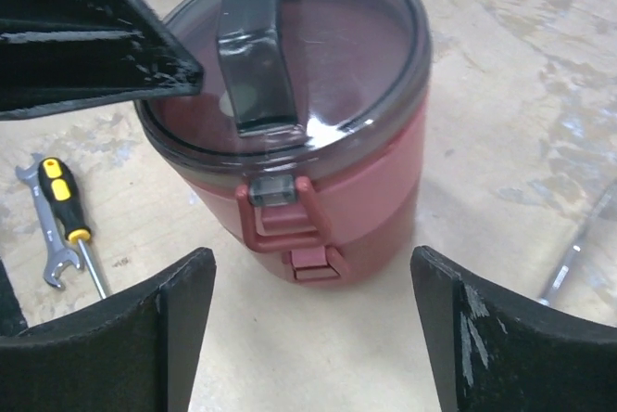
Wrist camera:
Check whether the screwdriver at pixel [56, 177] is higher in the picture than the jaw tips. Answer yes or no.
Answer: Yes
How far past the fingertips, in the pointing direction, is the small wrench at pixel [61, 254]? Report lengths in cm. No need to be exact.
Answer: ~13 cm
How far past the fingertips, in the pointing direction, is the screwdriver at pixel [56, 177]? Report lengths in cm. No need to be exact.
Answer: ~19 cm
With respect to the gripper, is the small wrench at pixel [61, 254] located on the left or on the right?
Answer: Left
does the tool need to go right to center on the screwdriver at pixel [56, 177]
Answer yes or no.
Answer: No
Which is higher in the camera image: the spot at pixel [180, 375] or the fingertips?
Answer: The fingertips
